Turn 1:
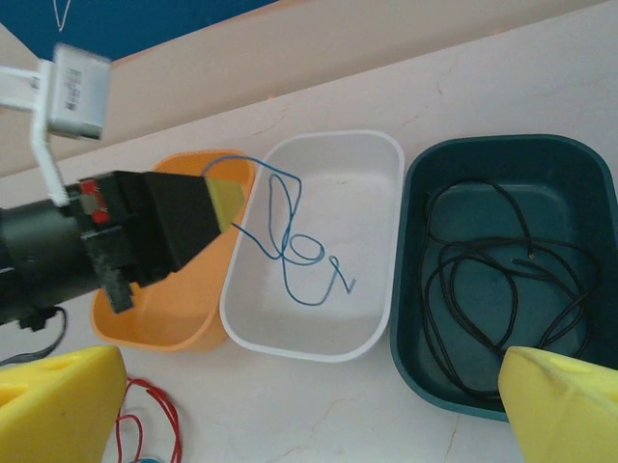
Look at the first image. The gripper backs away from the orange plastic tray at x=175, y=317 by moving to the right.
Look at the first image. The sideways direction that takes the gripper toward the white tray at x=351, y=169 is right.
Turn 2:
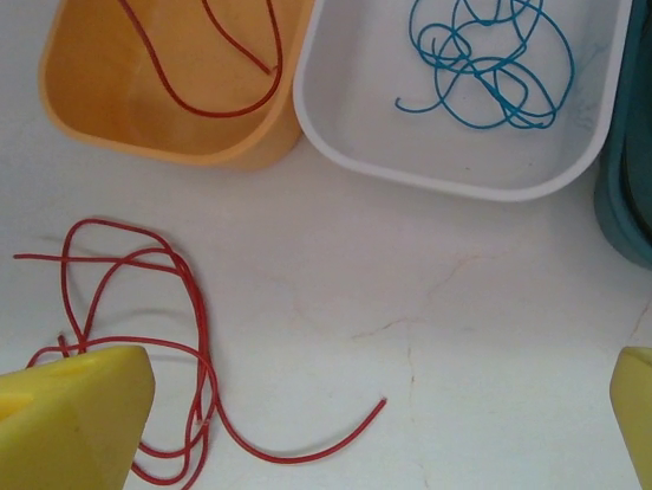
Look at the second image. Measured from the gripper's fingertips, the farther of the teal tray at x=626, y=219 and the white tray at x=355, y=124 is the white tray.
